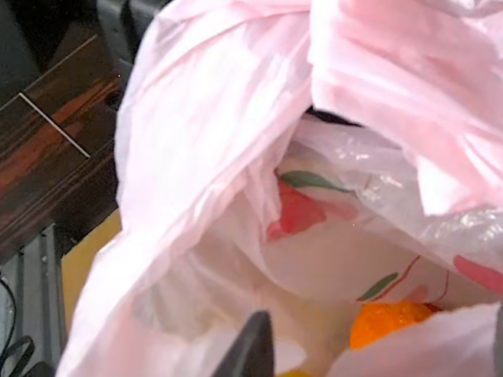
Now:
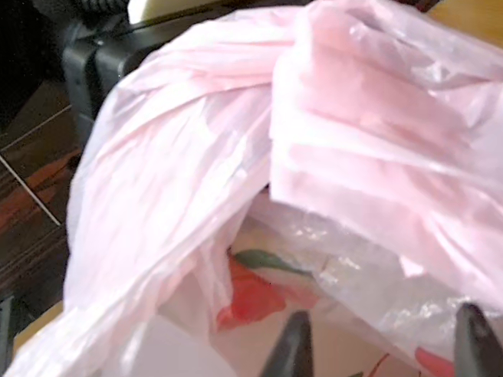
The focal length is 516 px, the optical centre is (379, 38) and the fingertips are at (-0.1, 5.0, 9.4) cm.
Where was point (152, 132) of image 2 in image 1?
[195, 60]
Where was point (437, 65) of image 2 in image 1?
out of view
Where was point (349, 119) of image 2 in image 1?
[387, 51]
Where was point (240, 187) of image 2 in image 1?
[286, 108]
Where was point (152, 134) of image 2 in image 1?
[195, 61]
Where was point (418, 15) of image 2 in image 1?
out of view
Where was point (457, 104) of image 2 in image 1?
[490, 32]
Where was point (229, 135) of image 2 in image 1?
[272, 59]
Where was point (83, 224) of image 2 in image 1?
[133, 151]
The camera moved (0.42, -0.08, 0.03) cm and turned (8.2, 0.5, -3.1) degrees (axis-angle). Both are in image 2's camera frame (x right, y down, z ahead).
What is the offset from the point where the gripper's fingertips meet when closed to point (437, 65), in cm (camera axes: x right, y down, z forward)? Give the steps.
Same point in image 1: out of view, so can't triangulate
Depth by eye ≈ 10.4 cm
Right of the camera = (x - centre x) * depth / focal length = (437 - 379) * 10.4 / 516 = 1.2 cm
Down from the camera = (y - centre y) * depth / focal length = (65 - 38) * 10.4 / 516 = 0.5 cm
From the fingertips = (right, down, depth) - fingertips = (1.2, 0.5, 10.4) - (-0.1, 5.0, 9.4) = (1.3, -4.5, 1.0) cm
If I closed now, would that point be between the fingertips? no
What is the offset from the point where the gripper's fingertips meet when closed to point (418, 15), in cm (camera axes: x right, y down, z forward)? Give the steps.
Same point in image 1: out of view, so can't triangulate
Depth by eye ≈ 10.9 cm
Right of the camera = (x - centre x) * depth / focal length = (418 - 379) * 10.9 / 516 = 0.8 cm
Down from the camera = (y - centre y) * depth / focal length = (15 - 38) * 10.9 / 516 = -0.5 cm
From the fingertips = (right, down, depth) - fingertips = (0.8, -0.5, 10.9) - (-0.1, 5.0, 9.4) = (0.9, -5.5, 1.5) cm
If I closed now, would that point be between the fingertips? no
